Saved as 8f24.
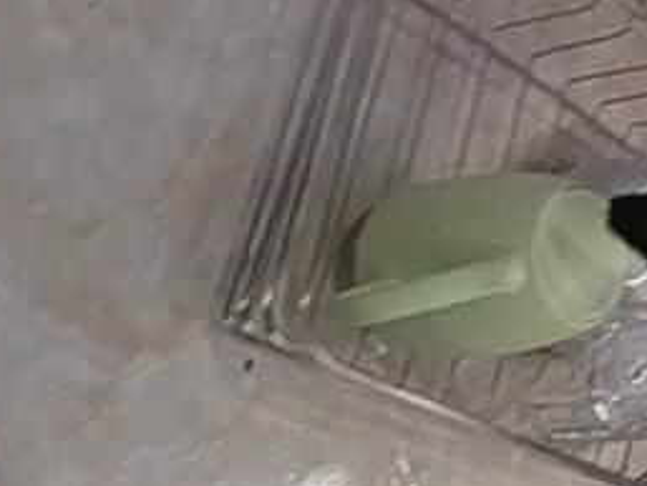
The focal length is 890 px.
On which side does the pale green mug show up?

right

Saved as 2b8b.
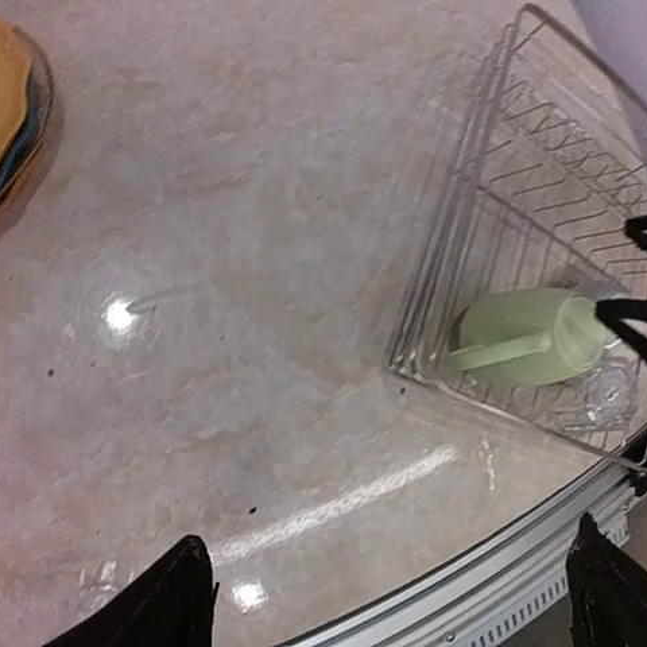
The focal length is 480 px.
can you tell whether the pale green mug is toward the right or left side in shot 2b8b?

right

